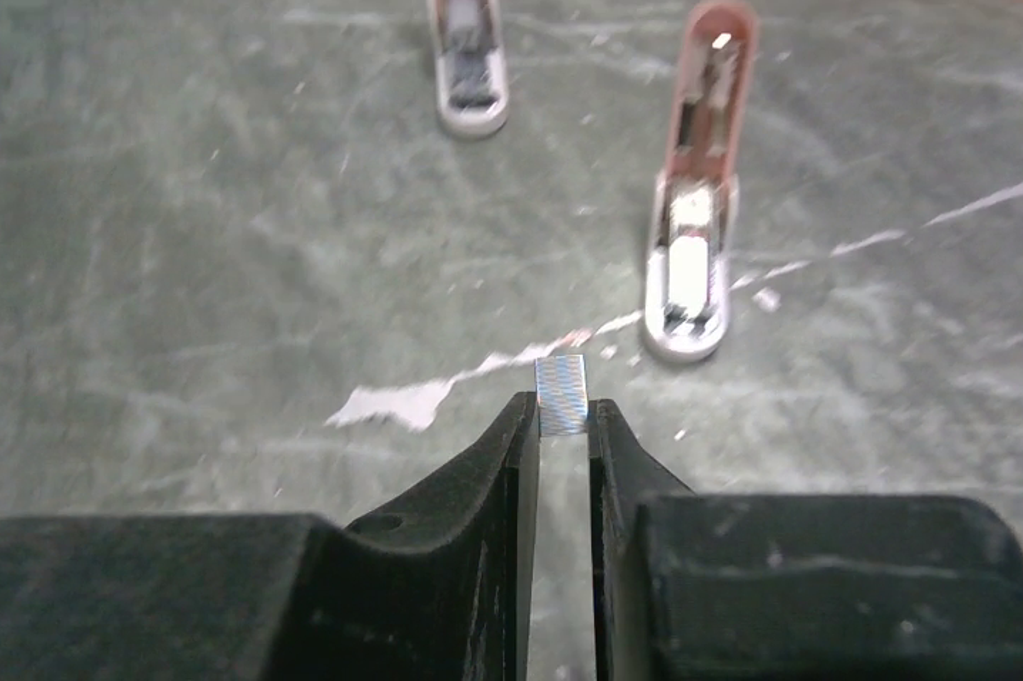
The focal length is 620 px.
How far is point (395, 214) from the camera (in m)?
0.23
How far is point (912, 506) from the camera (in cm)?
3.4
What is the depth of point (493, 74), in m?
0.25
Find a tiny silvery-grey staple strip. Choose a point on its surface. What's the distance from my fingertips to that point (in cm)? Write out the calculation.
Where the fingertips would meet: pixel (567, 414), depth ≈ 14.9 cm
Tiny silvery-grey staple strip: pixel (560, 385), depth ≈ 15.3 cm
Ahead = object depth − fingertip depth = 15.3 − 14.9 = 0.4 cm
Right of the fingertips ≈ -0.2 cm
Down from the fingertips ≈ -0.7 cm
Distance = √(ahead² + right² + down²) = √(0.4² + (-0.2)² + (-0.7)²) = 0.8 cm
